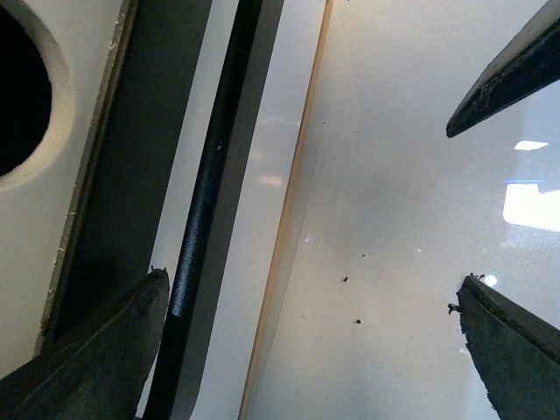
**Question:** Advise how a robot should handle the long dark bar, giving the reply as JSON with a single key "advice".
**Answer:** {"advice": "Approach slowly, line the fingers up across its narrow width, and test with a gentle grip before pulling, since it may be fixed in place."}

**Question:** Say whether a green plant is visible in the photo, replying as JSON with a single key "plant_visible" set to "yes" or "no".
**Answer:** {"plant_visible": "no"}

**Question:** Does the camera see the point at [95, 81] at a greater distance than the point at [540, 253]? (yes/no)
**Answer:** No

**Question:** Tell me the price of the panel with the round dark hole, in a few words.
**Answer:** Can't tell from the photo.

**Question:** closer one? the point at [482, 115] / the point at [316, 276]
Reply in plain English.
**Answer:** That's the point at [482, 115].

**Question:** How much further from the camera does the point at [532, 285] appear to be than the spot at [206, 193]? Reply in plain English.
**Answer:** 0.116 meters behind.

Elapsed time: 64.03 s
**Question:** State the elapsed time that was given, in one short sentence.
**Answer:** The elapsed time is 64.03 s.

